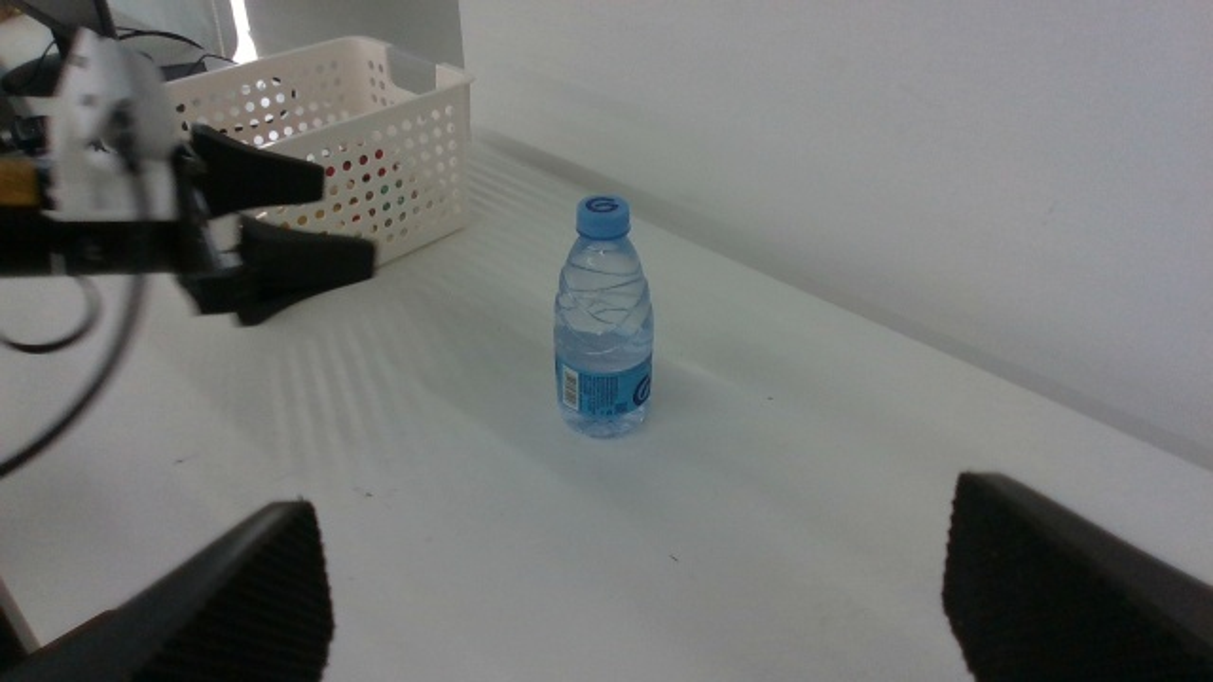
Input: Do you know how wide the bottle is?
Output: Edge to edge, the bottle spans 6.1cm.
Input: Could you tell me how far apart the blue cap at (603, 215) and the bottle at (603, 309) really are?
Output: A string stretched from the blue cap at (603, 215) to the bottle at (603, 309) would measure 6.0cm.
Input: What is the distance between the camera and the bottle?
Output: The bottle is at a depth of 52.4cm.
